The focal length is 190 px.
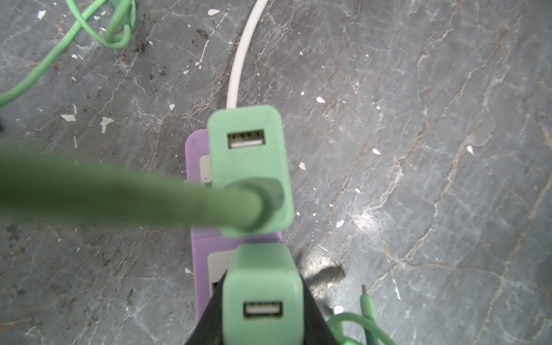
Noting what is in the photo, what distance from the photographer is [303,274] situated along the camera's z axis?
13.5 cm

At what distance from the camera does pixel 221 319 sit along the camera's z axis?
0.214 feet

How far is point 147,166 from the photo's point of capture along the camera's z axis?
0.443ft

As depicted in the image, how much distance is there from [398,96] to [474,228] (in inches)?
4.37

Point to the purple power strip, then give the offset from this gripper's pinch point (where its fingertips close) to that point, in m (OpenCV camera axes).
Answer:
[197, 239], offset (-0.034, -0.017, 0.009)

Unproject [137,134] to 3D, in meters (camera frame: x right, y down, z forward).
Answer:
(-0.089, -0.025, 0.137)

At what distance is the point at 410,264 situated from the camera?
5.58 inches

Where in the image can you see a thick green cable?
(120,194)

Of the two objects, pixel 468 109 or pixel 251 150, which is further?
pixel 468 109

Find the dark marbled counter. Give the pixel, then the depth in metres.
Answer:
(419, 150), 0.152 metres

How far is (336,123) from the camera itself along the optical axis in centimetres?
14.9

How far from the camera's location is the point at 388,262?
0.461 ft

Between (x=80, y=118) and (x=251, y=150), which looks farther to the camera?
(x=80, y=118)

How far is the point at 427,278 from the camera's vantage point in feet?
0.464

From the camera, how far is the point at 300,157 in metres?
0.144

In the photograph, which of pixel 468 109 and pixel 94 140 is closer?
pixel 94 140

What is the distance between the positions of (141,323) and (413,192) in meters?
0.209

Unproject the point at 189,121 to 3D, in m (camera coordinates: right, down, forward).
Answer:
(-0.054, -0.035, 0.140)

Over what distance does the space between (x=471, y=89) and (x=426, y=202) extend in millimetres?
99

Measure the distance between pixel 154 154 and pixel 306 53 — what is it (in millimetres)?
135
